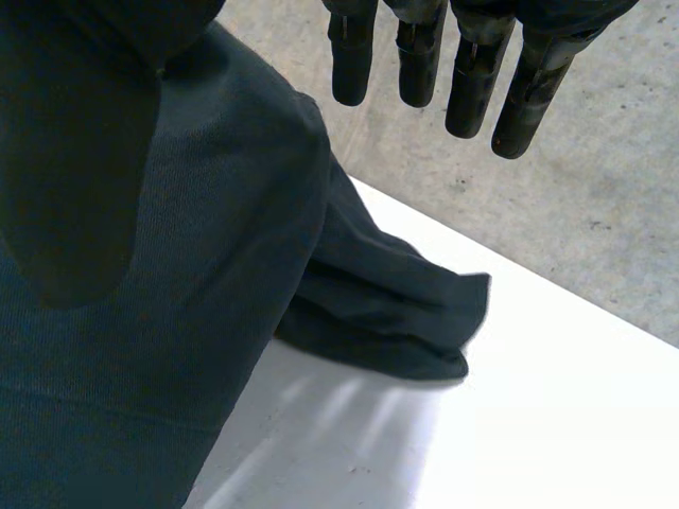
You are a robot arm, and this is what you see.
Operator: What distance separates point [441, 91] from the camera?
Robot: 26.3 in
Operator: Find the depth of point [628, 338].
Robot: 22.3 in
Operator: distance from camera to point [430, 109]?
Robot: 26.8 in
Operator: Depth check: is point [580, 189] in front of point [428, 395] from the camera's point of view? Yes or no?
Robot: No
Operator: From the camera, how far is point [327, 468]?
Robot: 7.5 in
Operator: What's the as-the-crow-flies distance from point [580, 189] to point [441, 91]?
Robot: 10.2 in
